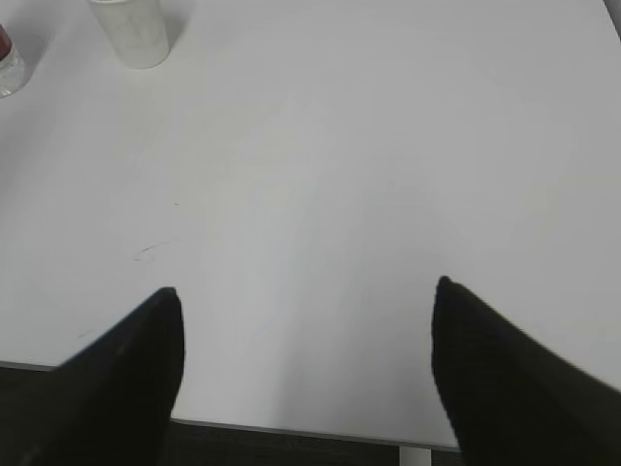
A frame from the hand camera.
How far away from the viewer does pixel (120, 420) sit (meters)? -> ~0.082 m.
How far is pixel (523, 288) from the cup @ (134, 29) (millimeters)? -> ~407 mm.
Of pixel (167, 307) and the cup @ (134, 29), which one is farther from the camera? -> The cup @ (134, 29).
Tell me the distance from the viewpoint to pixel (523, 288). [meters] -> ~0.363 m.
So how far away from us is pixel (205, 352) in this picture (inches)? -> ~13.2 in.
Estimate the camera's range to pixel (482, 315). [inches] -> ~4.0 in.
